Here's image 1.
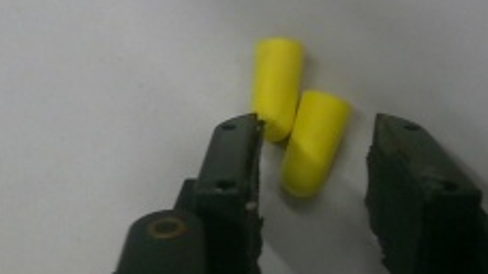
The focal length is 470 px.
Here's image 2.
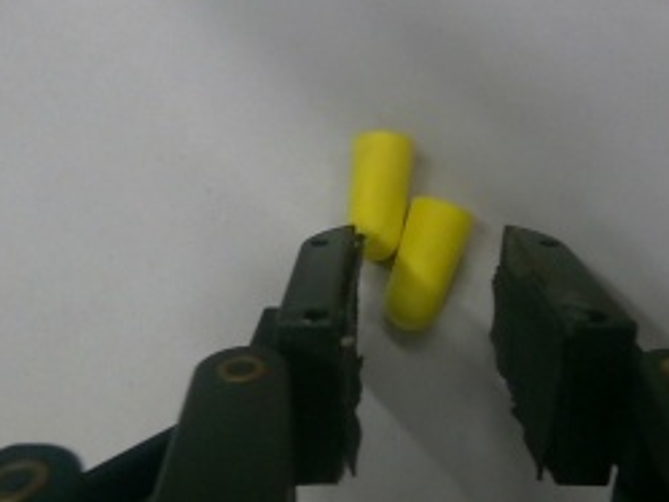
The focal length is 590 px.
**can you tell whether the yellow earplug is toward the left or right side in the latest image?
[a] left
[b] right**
[b] right

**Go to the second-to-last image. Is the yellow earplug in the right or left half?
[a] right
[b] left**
[a] right

